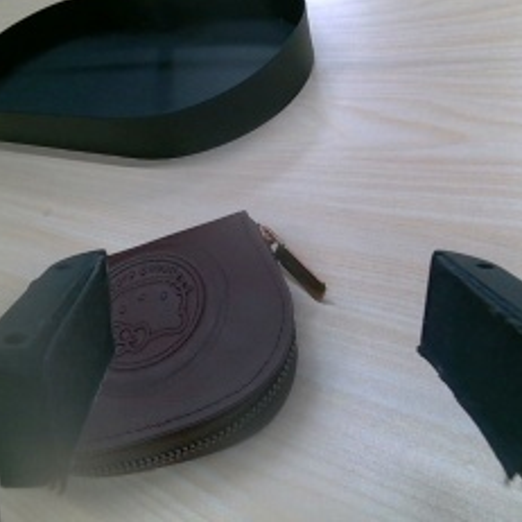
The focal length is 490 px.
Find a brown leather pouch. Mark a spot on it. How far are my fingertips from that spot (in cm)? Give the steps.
Where the fingertips would meet: pixel (264, 279), depth ~ 11.2 cm
Brown leather pouch: pixel (197, 383), depth ~ 15.3 cm
Ahead = object depth - fingertip depth = 15.3 - 11.2 = 4.1 cm
Right of the fingertips ~ -1.7 cm
Down from the fingertips ~ 3.5 cm
Total distance = sqrt(ahead**2 + right**2 + down**2) = sqrt(4.1**2 + (-1.7)**2 + 3.5**2) = 5.7 cm
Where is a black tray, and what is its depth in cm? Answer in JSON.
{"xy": [143, 73], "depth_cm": 35.4}
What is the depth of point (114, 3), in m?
0.41
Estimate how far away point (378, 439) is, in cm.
15.3
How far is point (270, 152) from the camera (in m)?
0.26
